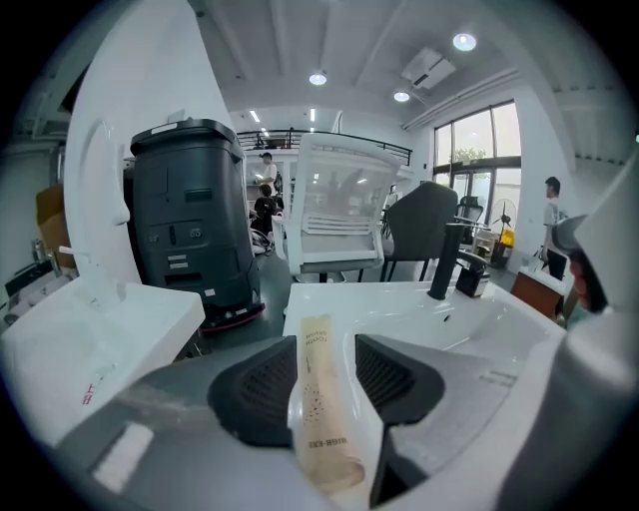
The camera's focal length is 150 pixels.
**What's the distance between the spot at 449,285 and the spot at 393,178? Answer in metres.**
0.496 m

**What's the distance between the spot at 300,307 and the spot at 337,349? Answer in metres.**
0.105 m

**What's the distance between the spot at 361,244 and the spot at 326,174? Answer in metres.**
0.357 m

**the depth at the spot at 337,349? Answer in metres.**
0.182 m

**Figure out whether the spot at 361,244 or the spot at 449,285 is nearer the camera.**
the spot at 449,285

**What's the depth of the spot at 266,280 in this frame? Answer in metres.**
1.271 m

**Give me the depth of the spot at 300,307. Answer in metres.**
0.261 m

